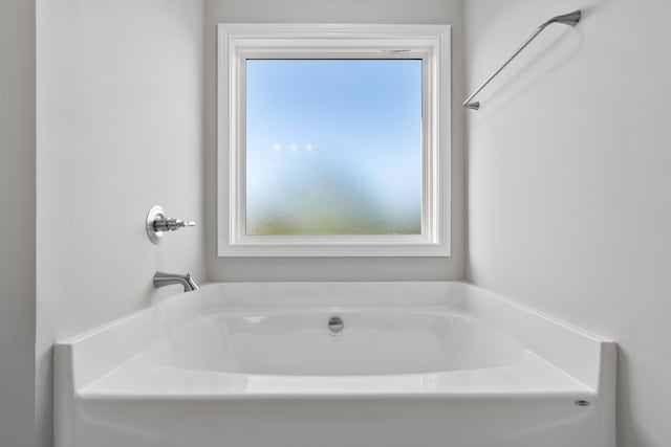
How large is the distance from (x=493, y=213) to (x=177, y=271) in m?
1.21

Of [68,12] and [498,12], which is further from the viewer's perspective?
[498,12]

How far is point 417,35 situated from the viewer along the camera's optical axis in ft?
6.19

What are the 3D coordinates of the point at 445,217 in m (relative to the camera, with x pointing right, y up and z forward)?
(0.50, 0.03, 1.88)

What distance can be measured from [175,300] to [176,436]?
0.66 meters

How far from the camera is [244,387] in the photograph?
861 mm

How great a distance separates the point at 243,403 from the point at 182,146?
112cm

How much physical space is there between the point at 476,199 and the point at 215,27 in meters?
1.40

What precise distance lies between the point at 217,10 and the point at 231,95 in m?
0.39

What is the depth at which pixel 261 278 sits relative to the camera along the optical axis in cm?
188

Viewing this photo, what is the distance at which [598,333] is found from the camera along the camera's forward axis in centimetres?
92

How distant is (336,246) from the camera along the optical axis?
188 centimetres

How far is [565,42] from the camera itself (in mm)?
1047

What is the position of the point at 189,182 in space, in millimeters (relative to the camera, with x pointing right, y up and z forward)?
(-597, 167, 1686)

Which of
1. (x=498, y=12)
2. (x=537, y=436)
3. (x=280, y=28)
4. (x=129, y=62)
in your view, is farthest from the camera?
(x=280, y=28)

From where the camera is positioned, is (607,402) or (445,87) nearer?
(607,402)

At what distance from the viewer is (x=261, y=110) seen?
2053 millimetres

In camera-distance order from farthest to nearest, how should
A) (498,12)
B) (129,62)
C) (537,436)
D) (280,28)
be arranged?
(280,28), (498,12), (129,62), (537,436)

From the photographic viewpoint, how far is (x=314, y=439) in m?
0.83

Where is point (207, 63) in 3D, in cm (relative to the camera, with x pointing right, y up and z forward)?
(-59, 73, 189)

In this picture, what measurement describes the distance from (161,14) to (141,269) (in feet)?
2.91

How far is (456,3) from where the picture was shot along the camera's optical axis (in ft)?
6.23

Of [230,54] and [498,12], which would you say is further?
[230,54]
